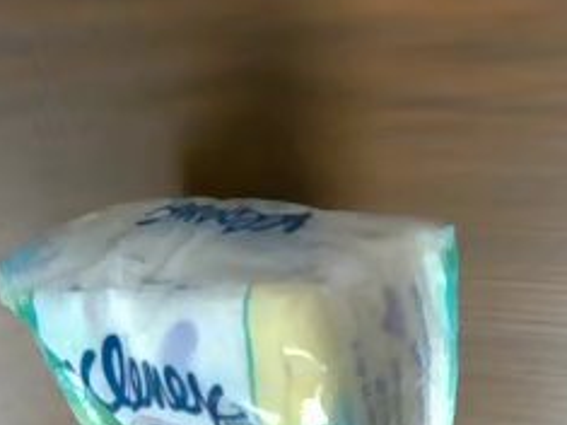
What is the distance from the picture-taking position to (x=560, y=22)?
0.309 ft

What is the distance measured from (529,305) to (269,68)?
48 mm

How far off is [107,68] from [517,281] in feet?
0.21

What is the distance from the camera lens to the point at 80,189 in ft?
0.38

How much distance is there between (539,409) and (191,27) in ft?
0.24

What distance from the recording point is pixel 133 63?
107 millimetres

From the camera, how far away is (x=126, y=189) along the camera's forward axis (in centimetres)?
11.4

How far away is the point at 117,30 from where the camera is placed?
106 mm

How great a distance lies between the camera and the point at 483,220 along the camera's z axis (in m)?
0.10

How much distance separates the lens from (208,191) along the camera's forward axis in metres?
0.11

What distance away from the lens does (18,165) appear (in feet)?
0.38

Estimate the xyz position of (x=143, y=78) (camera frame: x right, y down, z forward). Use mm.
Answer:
(-18, -18, 107)

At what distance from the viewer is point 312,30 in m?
0.10

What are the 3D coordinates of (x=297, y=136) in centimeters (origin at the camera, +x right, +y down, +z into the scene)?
(0.2, -1.0, 10.6)

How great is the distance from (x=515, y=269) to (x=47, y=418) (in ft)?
0.27

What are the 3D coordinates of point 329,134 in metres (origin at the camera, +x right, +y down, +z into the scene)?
(0.006, -0.010, 0.105)

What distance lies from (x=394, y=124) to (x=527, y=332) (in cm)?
3.6

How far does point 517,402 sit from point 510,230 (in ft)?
0.09
